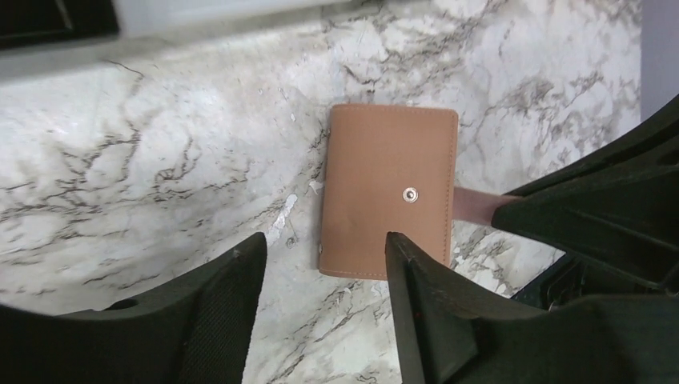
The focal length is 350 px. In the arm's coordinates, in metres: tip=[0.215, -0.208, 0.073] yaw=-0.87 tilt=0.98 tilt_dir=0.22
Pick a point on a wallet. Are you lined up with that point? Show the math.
Wallet: at (392, 142)
Where the gripper would land if it went straight down: (266, 223)
Offset right in the image ≈ 0.065 m
Offset up in the image ≈ 0.049 m
Image right, in the arm's axes = (cos(yaw), sin(yaw)) = (cos(-0.87), sin(-0.87)) = (0.645, -0.764)
Image up, in the arm's axes = (-sin(yaw), cos(yaw)) = (0.764, 0.645)
Move = offset right · image right + offset up · image up = 0.065 · (0.645, -0.764) + 0.049 · (0.764, 0.645) = (0.079, -0.018) m
Target = tip + move = (0.215, -0.208) + (0.079, -0.018) = (0.294, -0.226) m
Length of the move = √(0.079² + (-0.018)²) = 0.081 m
Lined up (within 0.02 m)? 0.081 ≥ 0.02, so no
